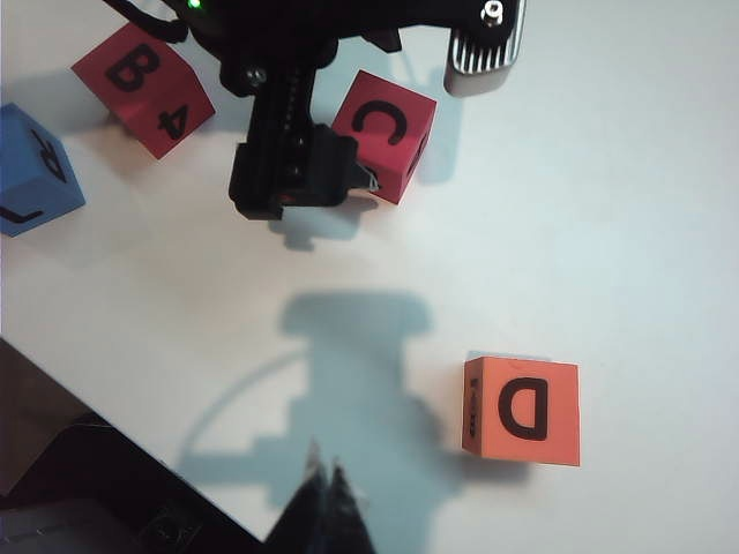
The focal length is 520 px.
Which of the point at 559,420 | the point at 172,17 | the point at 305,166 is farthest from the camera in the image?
the point at 172,17

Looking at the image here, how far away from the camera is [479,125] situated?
0.36m

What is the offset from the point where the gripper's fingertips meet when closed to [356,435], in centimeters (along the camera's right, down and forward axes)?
(-0.3, 5.9, 21.8)

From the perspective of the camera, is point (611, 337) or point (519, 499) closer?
point (519, 499)

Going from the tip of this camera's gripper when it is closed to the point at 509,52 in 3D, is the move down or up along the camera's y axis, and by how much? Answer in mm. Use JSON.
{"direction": "up", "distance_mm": 112}

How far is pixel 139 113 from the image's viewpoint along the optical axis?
30.4 centimetres

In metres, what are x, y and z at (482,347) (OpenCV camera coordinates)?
(0.066, 0.045, 0.328)

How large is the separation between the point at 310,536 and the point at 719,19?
0.46m

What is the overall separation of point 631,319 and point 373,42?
230 mm

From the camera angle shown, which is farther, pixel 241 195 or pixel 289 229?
pixel 289 229

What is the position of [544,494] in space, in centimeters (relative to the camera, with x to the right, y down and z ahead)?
(9.9, 12.9, 30.9)

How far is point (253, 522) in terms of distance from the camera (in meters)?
0.30

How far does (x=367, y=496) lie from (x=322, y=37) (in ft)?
0.80

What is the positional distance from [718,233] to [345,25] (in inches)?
11.47

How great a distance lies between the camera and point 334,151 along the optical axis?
0.21m

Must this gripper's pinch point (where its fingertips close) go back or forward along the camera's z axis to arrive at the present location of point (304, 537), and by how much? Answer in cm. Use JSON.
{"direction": "back", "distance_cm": 1.8}

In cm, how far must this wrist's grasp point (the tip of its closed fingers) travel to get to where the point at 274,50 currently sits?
16.3

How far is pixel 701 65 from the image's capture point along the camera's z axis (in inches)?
14.81

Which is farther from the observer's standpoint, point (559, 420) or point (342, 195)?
point (559, 420)

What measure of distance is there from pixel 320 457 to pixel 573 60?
0.32 metres

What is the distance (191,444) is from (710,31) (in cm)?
45.5

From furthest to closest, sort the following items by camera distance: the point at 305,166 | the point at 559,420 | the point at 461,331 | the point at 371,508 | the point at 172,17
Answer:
the point at 172,17 > the point at 461,331 > the point at 371,508 > the point at 559,420 > the point at 305,166

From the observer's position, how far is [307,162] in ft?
0.67

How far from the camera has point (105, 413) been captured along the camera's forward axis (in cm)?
31.3

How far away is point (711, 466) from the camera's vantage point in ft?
1.03

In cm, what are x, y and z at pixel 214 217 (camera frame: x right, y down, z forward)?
(-10.5, -3.8, 34.2)

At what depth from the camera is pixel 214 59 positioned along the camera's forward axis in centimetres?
36.7
